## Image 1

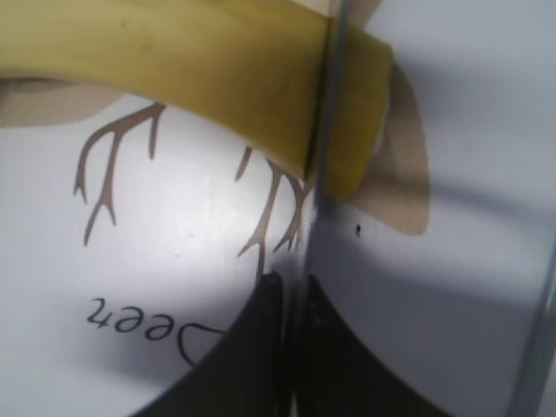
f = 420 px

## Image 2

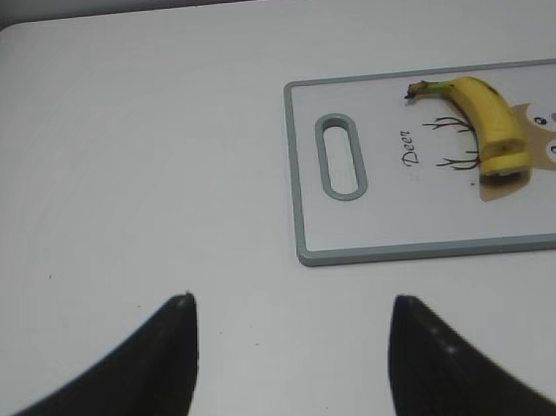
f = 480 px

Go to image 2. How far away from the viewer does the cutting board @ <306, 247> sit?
Roughly 39.9 cm.
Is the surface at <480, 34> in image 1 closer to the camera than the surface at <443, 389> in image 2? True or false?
False.
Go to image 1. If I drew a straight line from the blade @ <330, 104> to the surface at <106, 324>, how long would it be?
Roughly 9.4 cm.
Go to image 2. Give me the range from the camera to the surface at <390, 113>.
Roughly 49.1 cm.
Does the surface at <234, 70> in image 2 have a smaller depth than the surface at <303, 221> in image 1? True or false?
False.
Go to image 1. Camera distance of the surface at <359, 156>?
Roughly 11.2 cm.
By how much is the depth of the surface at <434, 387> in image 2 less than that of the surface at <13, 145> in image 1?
4.2 cm.
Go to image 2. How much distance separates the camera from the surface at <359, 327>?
Roughly 35.6 cm.
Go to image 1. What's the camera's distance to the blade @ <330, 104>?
Roughly 11.3 cm.
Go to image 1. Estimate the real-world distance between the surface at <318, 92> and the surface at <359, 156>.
Roughly 2.1 cm.
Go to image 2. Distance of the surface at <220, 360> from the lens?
Roughly 34.9 cm.
